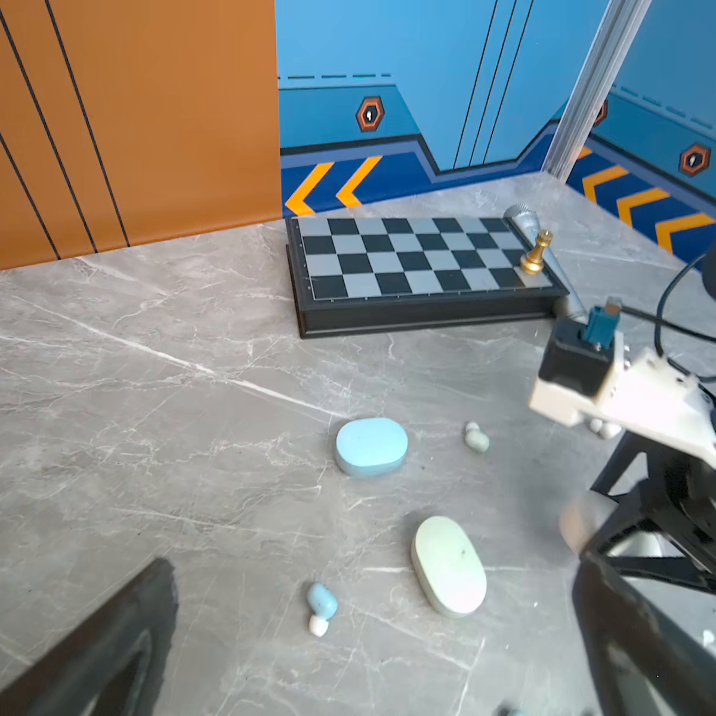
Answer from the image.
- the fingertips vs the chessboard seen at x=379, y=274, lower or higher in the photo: lower
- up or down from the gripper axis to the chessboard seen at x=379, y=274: down
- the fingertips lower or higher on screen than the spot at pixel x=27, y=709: higher
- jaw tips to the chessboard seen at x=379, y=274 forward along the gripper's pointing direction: 37.4 centimetres
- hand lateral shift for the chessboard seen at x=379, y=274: 1.0 centimetres right
